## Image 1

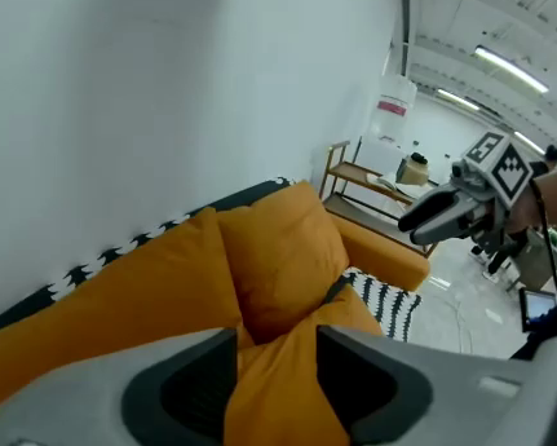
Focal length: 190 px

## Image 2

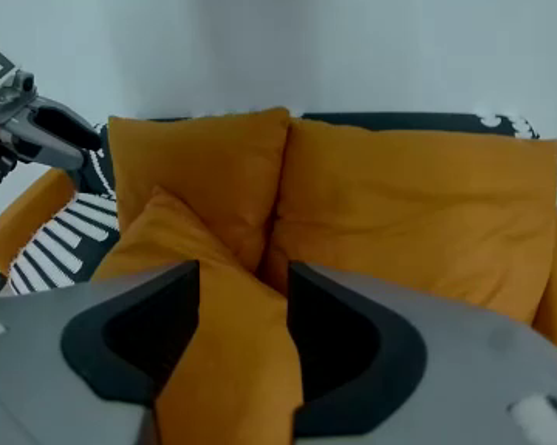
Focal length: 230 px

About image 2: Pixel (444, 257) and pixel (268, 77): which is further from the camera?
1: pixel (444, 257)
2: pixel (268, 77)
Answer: 2
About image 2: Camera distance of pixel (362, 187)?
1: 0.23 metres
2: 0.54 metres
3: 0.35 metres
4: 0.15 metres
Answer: 3
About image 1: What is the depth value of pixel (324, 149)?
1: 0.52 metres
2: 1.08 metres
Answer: 2
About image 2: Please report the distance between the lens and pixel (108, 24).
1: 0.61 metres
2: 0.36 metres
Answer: 2
